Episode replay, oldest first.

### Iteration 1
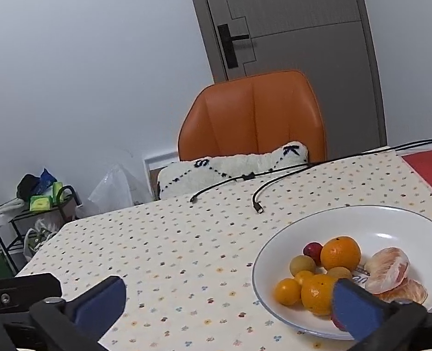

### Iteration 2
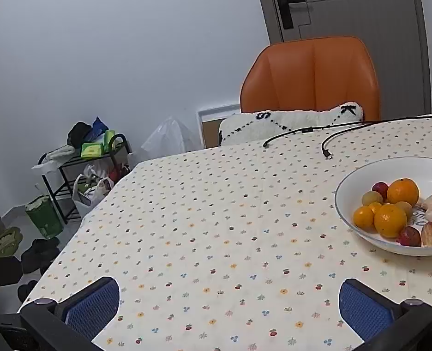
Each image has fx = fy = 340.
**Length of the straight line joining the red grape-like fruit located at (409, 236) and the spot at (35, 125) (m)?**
2.49m.

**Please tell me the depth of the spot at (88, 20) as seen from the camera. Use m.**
1.86m.

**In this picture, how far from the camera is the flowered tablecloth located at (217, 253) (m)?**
0.43m.

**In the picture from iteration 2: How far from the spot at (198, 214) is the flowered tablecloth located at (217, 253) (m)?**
0.11m.

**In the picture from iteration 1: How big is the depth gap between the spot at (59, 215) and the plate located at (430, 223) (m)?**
1.57m.

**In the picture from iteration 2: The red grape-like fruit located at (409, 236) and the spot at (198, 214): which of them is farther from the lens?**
The spot at (198, 214).

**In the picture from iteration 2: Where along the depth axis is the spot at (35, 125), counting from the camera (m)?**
2.25m.

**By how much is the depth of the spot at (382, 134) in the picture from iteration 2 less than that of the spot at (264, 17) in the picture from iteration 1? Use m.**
1.01m.

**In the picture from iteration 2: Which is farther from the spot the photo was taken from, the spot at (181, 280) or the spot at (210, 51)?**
The spot at (210, 51).

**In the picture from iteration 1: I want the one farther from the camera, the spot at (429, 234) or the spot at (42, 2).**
The spot at (42, 2).

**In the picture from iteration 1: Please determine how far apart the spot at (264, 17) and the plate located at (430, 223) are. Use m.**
1.58m.

